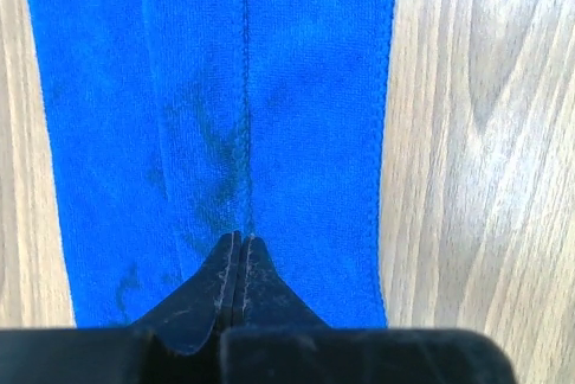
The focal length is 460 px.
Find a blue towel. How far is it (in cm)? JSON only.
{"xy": [212, 37], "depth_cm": 17.2}
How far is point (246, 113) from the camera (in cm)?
17.8
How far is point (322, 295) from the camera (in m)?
0.191
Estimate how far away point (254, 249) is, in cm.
12.7
